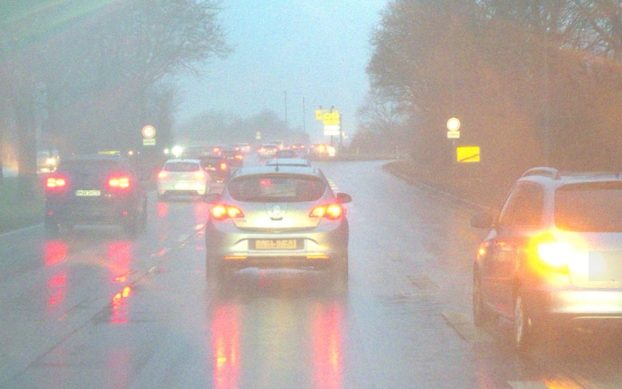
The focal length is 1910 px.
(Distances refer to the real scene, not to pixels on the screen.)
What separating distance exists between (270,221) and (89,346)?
267cm

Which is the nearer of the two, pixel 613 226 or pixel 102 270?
pixel 613 226

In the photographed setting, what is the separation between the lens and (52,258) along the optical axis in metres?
21.6

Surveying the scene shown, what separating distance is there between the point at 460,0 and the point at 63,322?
227 inches

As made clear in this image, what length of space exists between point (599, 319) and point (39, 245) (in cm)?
909

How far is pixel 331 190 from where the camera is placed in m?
21.9

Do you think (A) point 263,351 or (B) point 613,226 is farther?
(A) point 263,351

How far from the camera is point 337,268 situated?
22.6 m

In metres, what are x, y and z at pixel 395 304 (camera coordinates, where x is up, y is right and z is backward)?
(-1.25, 0.96, -21.81)

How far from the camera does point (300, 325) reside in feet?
73.3

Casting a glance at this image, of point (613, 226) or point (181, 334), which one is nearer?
point (613, 226)

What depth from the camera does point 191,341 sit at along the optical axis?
71.2 ft

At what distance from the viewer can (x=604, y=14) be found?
21.7 m

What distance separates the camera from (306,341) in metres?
22.3

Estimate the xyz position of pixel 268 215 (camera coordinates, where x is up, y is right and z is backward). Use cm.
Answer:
(-24, -50, -2238)

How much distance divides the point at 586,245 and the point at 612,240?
0.20 m

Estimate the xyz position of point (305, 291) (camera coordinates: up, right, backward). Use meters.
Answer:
(-1.11, -0.05, -22.09)

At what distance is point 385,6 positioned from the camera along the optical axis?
21.6 meters

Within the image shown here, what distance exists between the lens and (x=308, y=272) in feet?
73.9

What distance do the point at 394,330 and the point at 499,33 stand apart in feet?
11.7

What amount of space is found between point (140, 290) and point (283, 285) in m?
1.77
